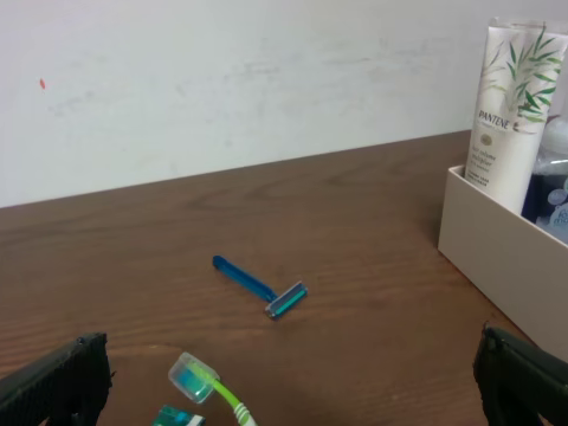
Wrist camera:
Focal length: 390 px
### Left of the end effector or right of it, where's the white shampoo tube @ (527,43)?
right

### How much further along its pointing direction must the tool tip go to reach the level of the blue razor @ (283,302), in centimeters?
19.8

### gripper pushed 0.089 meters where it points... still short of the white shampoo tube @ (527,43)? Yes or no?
yes

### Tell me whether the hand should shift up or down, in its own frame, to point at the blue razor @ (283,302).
down

